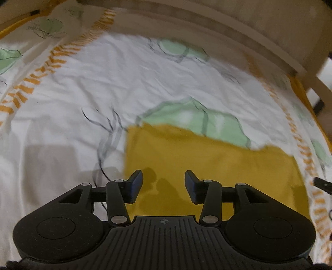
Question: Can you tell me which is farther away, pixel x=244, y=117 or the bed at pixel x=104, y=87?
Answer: Of pixel x=244, y=117 and the bed at pixel x=104, y=87, the camera is farther from pixel x=244, y=117.

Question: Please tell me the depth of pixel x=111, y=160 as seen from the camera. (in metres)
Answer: The z-distance from the camera to pixel x=111, y=160 is 0.204 metres.

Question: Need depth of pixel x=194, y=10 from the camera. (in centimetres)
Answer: Along the camera's viewing axis, pixel x=194, y=10 is 61.9 centimetres out.

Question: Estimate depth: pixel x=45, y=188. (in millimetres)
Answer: The estimated depth of pixel x=45, y=188 from the camera is 144 millimetres.

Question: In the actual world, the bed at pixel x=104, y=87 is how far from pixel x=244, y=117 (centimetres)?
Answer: The distance of the bed at pixel x=104, y=87 from pixel x=244, y=117 is about 33.1 centimetres.

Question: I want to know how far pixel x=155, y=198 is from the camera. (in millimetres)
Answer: The depth of pixel x=155, y=198 is 178 millimetres.

